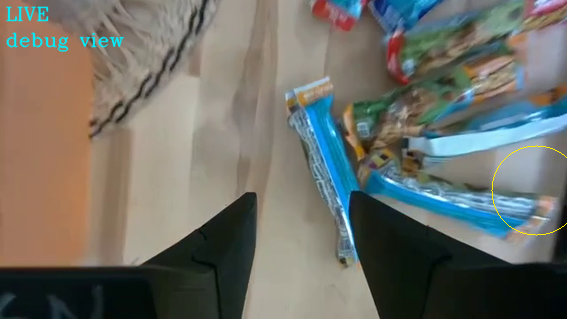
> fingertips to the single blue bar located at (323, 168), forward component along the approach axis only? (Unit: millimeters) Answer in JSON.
{"estimate_mm": 76}
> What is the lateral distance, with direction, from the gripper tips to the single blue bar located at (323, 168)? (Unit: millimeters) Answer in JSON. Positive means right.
{"right_mm": 16}
